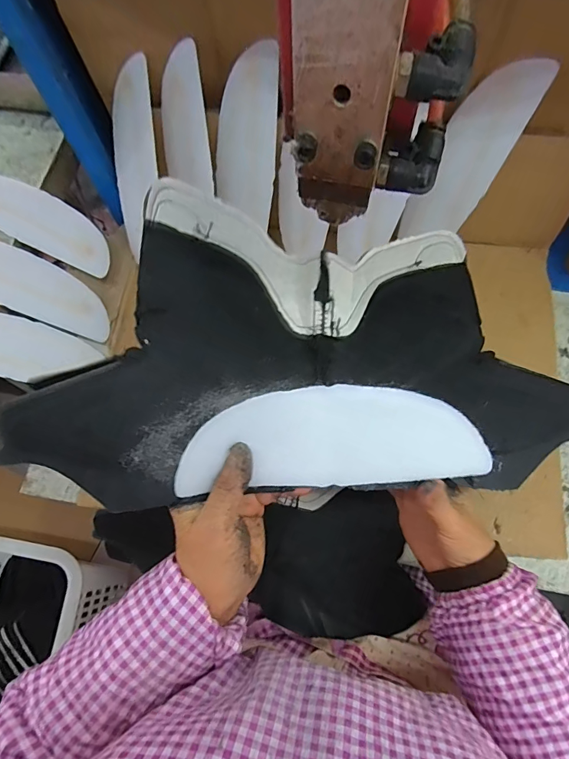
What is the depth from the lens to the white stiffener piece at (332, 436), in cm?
29.9
